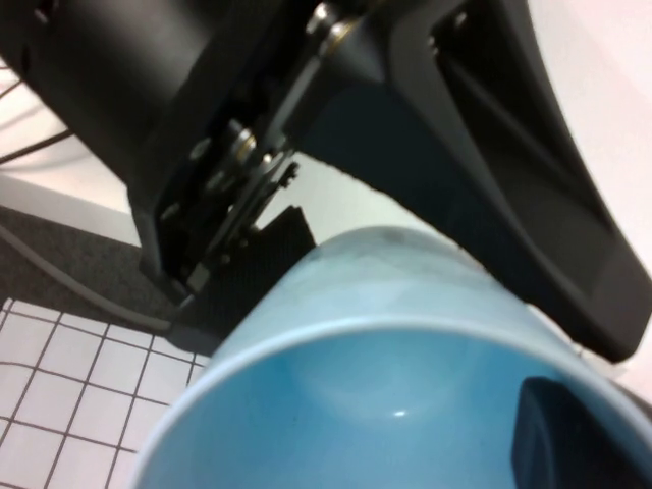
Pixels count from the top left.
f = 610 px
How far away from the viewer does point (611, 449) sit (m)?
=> Approx. 0.09 m
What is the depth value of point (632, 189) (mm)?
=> Approx. 517 mm
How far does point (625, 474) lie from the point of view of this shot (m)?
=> Approx. 0.08 m
